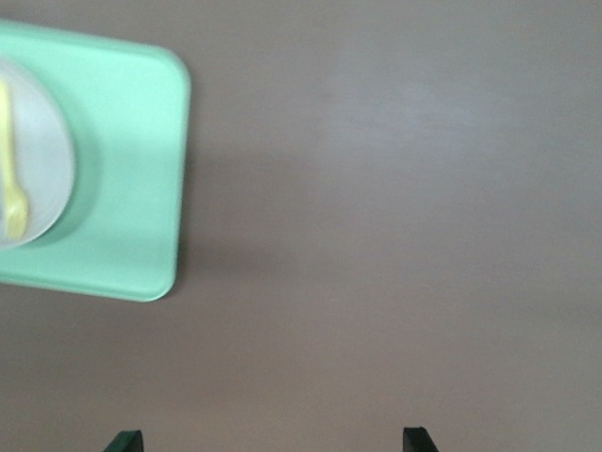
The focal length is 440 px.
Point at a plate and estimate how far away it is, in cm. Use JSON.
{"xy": [44, 171], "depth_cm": 46.7}
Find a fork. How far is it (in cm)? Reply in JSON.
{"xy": [7, 171], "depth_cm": 46.4}
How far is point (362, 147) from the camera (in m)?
0.457
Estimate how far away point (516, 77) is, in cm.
43.4
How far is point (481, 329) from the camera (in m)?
0.518
